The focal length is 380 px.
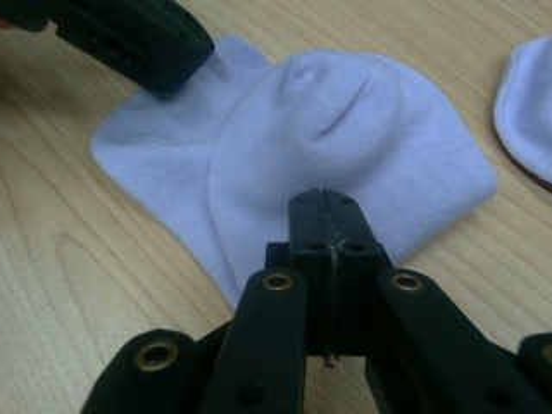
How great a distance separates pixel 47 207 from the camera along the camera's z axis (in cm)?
11.9

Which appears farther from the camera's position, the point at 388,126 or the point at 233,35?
the point at 233,35

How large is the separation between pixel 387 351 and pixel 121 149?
0.322 ft

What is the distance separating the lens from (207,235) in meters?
0.11

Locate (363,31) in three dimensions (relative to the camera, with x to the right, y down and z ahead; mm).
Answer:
(37, -75, 160)

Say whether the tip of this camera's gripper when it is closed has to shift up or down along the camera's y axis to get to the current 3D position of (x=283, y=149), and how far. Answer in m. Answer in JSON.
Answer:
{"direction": "up", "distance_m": 0.023}

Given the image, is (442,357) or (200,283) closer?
(442,357)

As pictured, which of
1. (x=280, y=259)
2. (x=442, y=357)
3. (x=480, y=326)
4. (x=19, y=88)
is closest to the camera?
(x=442, y=357)

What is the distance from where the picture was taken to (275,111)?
0.12 m

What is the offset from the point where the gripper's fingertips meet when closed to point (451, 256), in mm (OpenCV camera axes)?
(43, 9, 1)

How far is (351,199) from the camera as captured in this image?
0.09m

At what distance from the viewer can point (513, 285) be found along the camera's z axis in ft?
0.36

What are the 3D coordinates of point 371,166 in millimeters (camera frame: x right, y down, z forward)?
(28, -12, 107)

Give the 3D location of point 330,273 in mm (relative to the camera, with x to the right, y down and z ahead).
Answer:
(11, 13, 74)

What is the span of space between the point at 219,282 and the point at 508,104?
4.66 inches

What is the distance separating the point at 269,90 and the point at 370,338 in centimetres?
8.1

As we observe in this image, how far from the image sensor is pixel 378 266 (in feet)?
0.24

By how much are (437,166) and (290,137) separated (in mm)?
44

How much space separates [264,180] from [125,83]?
79 mm

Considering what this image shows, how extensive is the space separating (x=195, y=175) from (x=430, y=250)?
77 millimetres

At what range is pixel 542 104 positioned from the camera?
12.7 centimetres

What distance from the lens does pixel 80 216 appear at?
4.64 inches

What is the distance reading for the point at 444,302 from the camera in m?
0.06

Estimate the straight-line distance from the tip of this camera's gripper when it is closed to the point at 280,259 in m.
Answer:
0.03

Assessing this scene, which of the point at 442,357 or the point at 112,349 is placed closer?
the point at 442,357

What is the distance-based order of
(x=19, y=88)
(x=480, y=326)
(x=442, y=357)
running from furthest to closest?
(x=19, y=88) > (x=480, y=326) > (x=442, y=357)

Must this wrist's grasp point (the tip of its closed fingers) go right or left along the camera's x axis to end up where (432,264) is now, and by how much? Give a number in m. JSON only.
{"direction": "right", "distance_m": 0.036}
